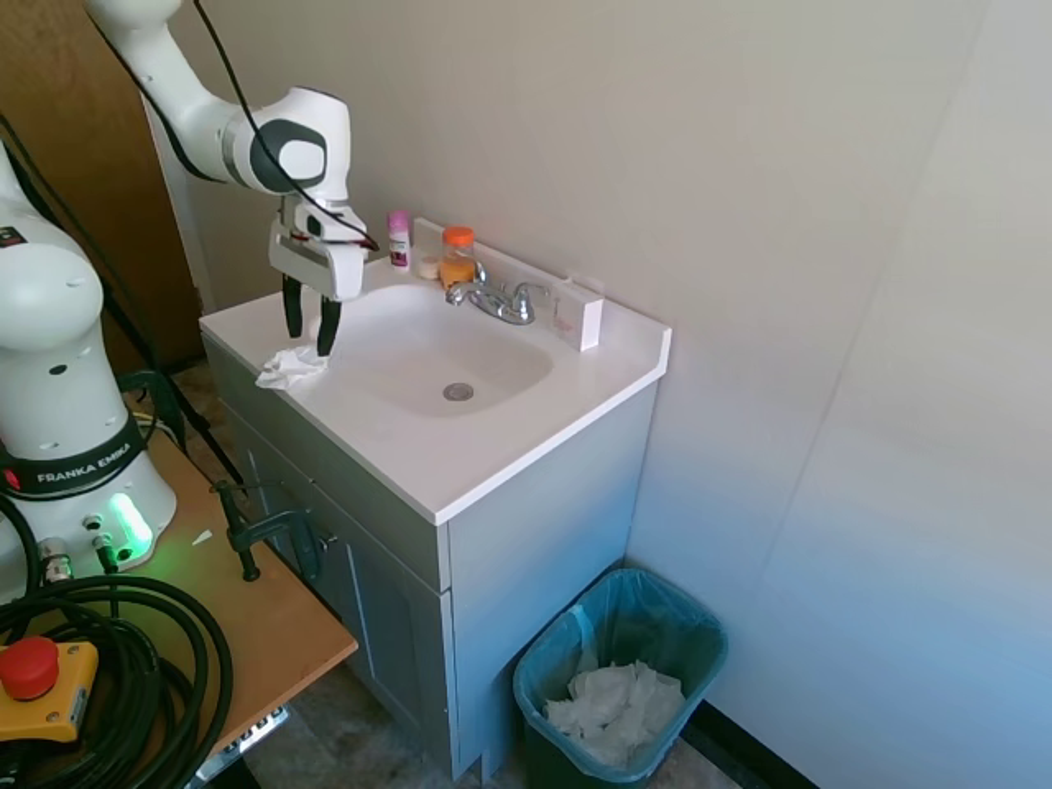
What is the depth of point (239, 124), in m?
0.751
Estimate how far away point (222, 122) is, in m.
0.761
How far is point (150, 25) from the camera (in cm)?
62.2
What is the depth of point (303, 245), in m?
0.904
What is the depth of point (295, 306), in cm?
97.4
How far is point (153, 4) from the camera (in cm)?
59.4
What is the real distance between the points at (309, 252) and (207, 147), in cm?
17.7
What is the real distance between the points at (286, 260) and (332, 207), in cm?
12.6
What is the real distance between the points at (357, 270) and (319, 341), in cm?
12.8
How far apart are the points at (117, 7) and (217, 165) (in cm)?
20.2
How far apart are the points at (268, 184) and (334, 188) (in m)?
0.108
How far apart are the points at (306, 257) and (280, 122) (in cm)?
19.3
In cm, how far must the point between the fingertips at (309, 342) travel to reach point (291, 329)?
4.2
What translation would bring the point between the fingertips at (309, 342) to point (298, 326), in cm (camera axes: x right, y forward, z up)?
-2.5, 2.1, 2.7
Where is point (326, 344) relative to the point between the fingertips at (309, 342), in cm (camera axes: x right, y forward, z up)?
3.6, -3.6, -0.5
